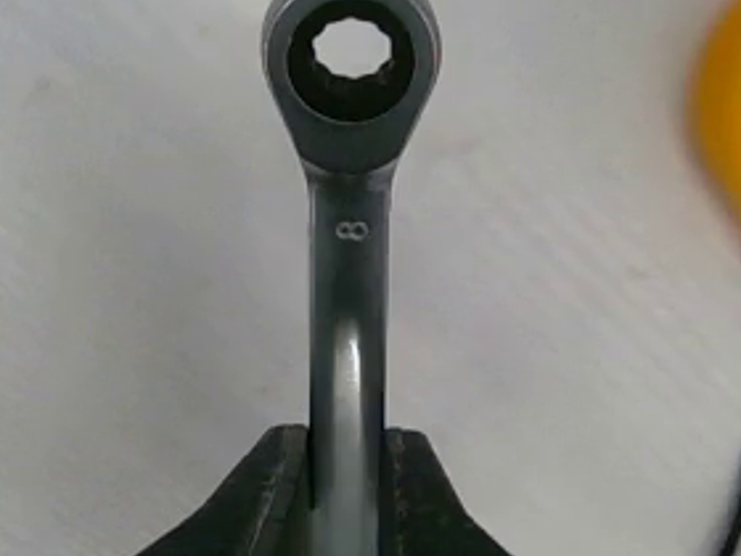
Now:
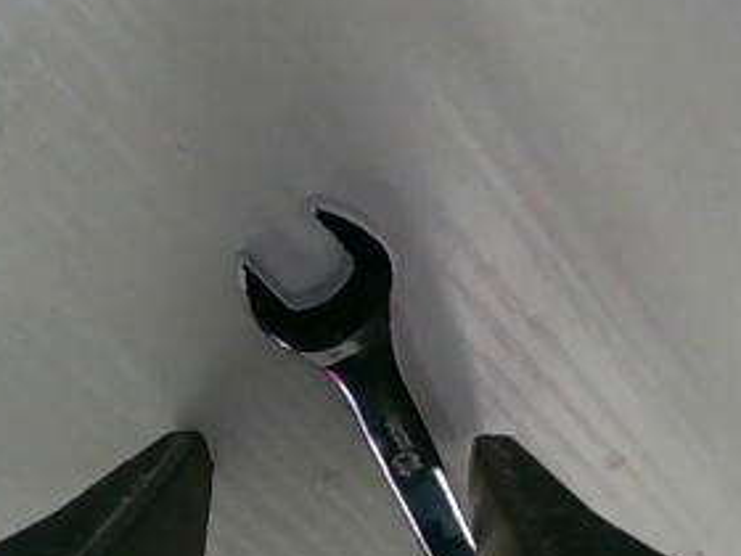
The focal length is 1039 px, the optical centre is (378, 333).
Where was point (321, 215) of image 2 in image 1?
out of view
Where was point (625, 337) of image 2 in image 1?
out of view
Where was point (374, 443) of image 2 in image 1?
out of view
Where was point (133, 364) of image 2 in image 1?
out of view
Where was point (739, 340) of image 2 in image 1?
out of view
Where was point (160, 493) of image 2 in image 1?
on the gripper
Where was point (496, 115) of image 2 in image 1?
out of view
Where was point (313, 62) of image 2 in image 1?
out of view
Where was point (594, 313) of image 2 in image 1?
out of view
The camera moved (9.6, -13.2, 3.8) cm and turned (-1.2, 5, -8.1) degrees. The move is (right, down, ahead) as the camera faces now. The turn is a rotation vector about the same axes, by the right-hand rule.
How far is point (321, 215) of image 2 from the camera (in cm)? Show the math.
In image 1: out of view, so can't triangulate
Estimated depth ≈ 13.8 cm
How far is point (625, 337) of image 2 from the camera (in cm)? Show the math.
In image 1: out of view, so can't triangulate
Estimated depth ≈ 15.4 cm
